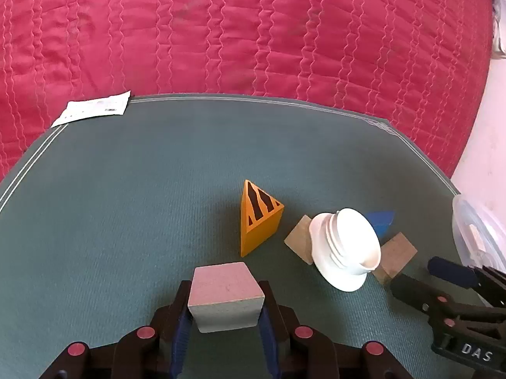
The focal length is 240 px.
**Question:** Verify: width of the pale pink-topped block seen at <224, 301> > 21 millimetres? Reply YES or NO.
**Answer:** YES

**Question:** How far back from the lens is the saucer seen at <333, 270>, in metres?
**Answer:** Its depth is about 0.147 metres.

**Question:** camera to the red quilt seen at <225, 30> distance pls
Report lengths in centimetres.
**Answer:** I'd estimate 35.3 centimetres.

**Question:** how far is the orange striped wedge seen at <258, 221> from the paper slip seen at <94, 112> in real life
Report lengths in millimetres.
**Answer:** Roughly 378 millimetres.

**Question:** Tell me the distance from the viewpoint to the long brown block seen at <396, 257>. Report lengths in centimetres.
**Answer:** Approximately 16.5 centimetres.

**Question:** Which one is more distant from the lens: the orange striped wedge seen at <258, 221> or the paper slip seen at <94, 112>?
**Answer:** The paper slip is more distant.

